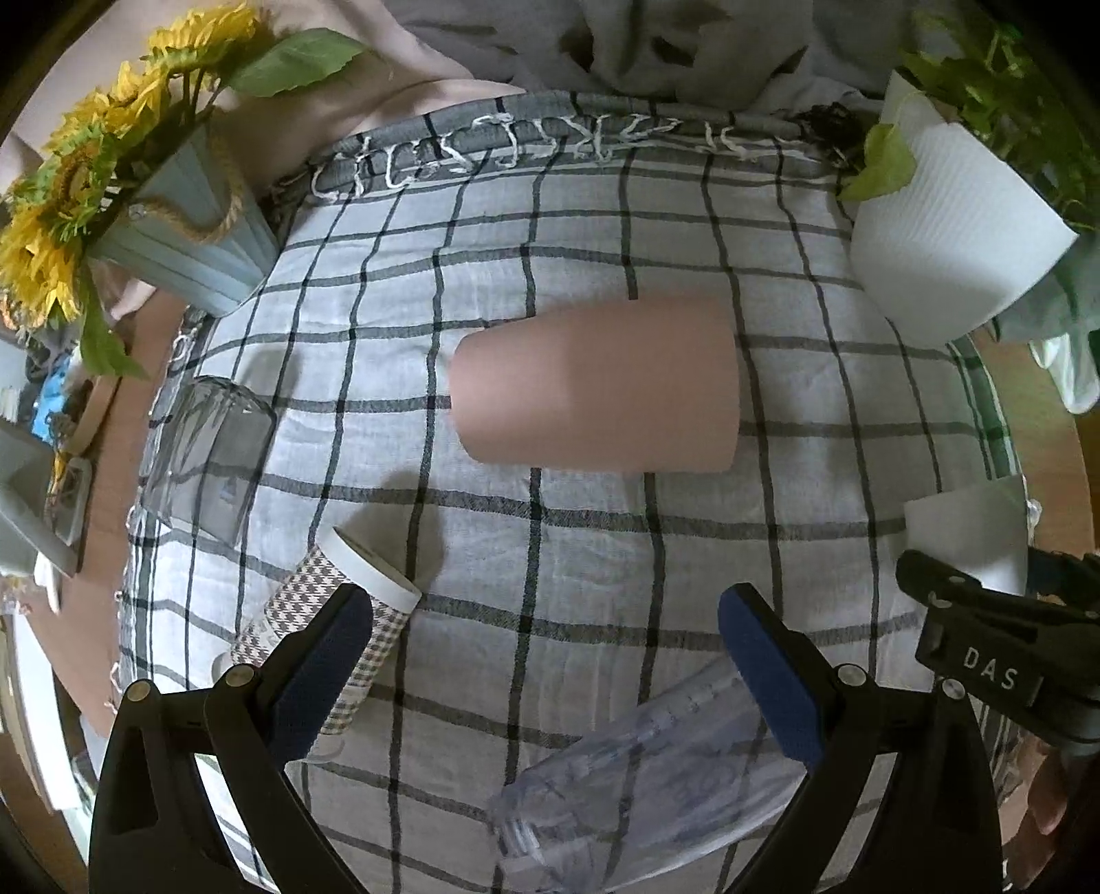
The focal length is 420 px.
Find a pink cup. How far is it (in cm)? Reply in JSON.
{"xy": [599, 386], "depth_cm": 14.6}
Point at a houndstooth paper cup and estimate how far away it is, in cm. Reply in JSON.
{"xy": [295, 595], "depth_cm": 14.4}
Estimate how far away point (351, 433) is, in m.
0.225
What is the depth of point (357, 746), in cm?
17.1
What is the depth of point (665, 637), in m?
0.172
